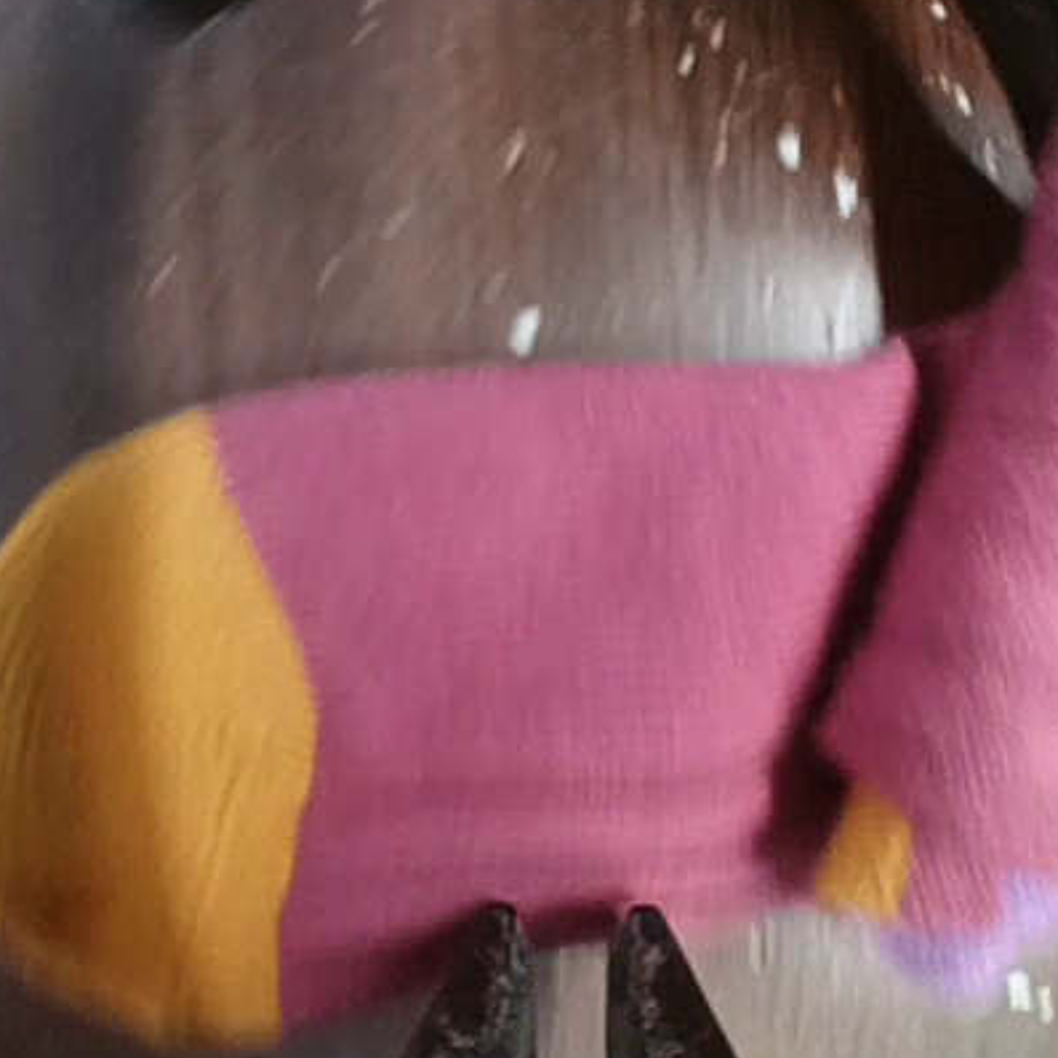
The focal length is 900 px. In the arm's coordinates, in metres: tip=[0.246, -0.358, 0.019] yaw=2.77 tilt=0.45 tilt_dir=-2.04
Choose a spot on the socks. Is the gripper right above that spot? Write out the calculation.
Socks: at (566, 616)
Where the gripper would land: (571, 935)
Gap right in the picture ≈ -0.001 m
Gap up in the picture ≈ 0.038 m
Picture right, in the arm's axes = (cos(yaw), sin(yaw)) = (cos(2.77), sin(2.77)) = (-0.932, 0.363)
Picture up, in the arm's axes = (-sin(yaw), cos(yaw)) = (-0.363, -0.932)
Move = gap right × picture right + gap up × picture up = -0.001 × (-0.932, 0.363) + 0.038 × (-0.363, -0.932) = (-0.013, -0.036) m
New position = tip + move = (0.246, -0.358) + (-0.013, -0.036) = (0.233, -0.394) m
Distance to move = √((-0.013)² + (-0.036)²) = 0.038 m
Lined up (within 0.02 m)? 0.038 ≥ 0.02, so no
